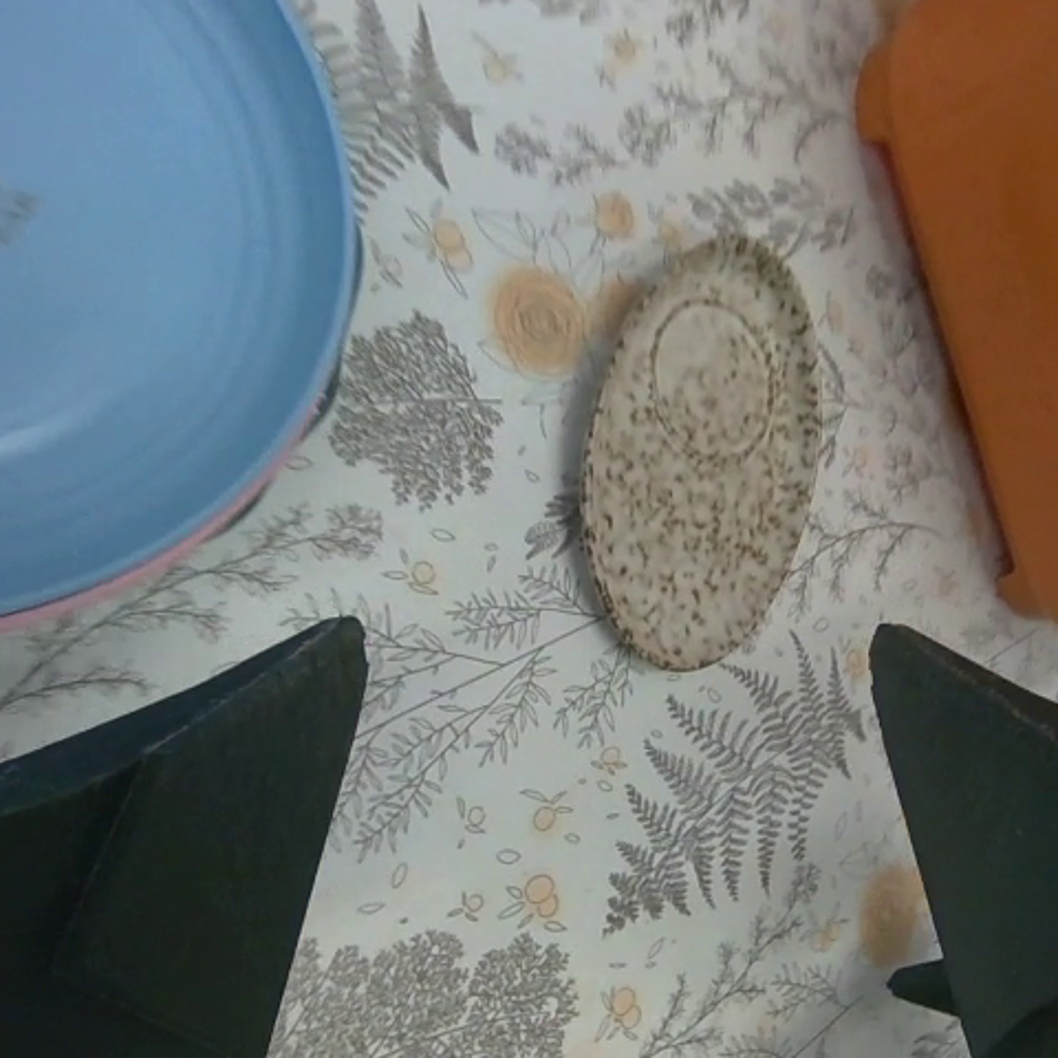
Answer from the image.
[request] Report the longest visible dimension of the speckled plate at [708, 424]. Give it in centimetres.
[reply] around 17.3 centimetres
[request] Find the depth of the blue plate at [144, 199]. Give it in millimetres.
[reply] around 215 millimetres
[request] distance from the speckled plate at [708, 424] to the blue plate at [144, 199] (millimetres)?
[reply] around 208 millimetres
